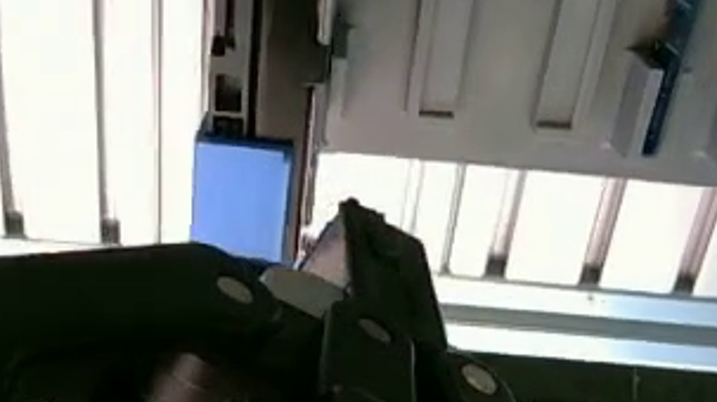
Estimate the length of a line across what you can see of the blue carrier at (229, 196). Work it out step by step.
Actual size ≈ 2.2 cm
Edges: (192, 194), (291, 200)
Size in pixels = √((291 - 192)² + (200 - 194)²) = 99 px
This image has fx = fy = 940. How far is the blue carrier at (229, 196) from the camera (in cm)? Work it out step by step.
Depth = focal length · actual size / size in pixels = 940 · 2.2 / 99 = 20.9 cm
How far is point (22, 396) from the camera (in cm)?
9.2
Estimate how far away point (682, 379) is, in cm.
138.0
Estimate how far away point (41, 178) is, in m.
0.372
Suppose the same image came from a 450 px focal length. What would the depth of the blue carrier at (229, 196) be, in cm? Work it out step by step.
Depth = focal length · actual size / size in pixels = 450 · 2.2 / 99 = 10.0 cm
